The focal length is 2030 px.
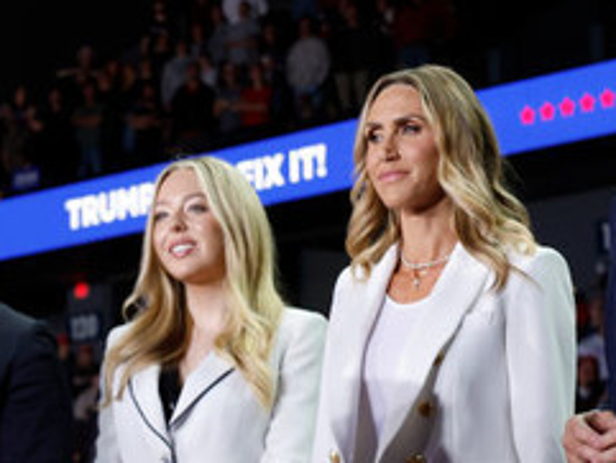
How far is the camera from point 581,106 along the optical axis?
12922mm

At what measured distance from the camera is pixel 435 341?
340 centimetres

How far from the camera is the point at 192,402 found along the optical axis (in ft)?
12.8

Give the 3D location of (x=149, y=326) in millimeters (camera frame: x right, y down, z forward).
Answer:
(-313, 187, 4002)

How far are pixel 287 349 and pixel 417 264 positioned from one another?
0.46 metres

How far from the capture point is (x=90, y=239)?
50.3 feet

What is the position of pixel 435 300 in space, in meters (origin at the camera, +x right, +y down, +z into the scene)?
(0.21, 0.12, 3.45)

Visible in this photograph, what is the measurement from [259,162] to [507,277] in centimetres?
1127

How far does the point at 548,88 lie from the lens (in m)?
13.2

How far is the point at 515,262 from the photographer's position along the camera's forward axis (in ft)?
11.4

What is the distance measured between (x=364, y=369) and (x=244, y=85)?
39.9ft

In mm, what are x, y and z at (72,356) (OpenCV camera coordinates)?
(-1865, 997, 16038)

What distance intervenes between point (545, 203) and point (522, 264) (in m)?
12.2

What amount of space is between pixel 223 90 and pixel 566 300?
12.3 metres

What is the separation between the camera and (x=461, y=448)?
132 inches

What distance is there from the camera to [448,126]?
11.7 feet

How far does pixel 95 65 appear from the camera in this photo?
19480 millimetres
